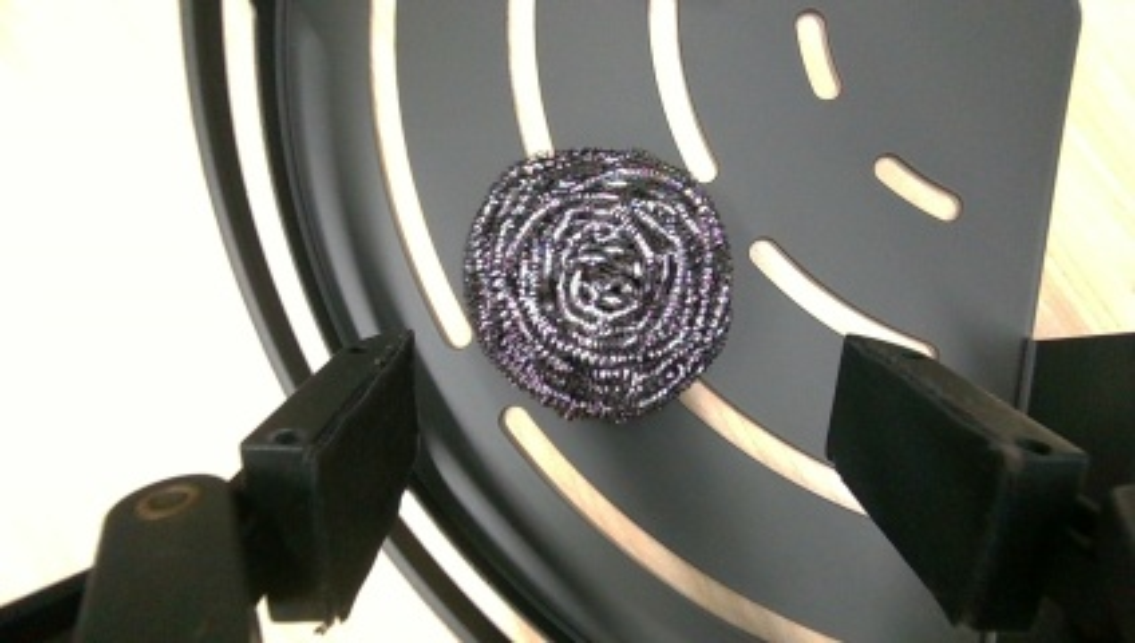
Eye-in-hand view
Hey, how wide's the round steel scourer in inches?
2.3 inches
